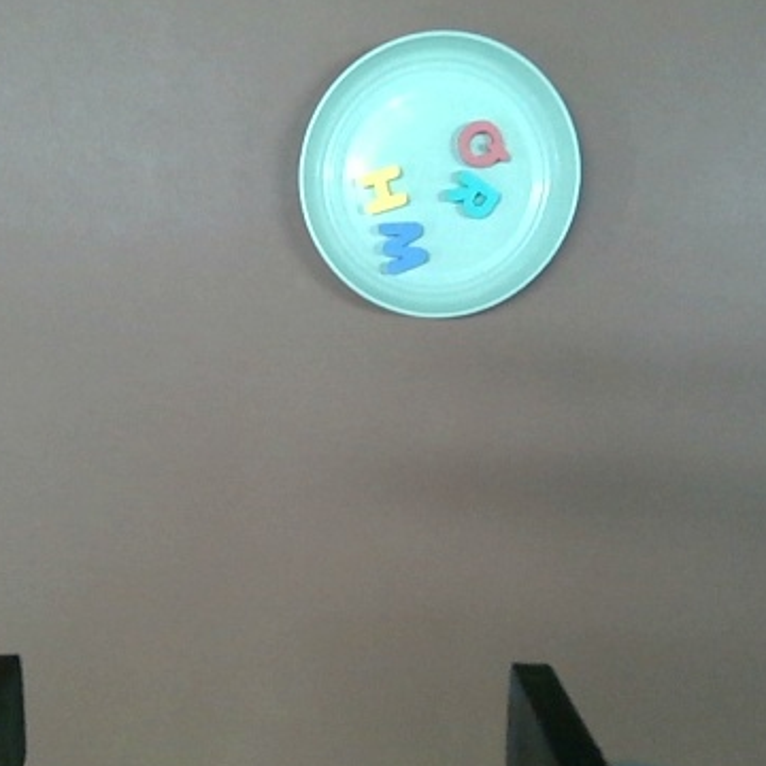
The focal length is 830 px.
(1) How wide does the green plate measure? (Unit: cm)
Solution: 20.0 centimeters
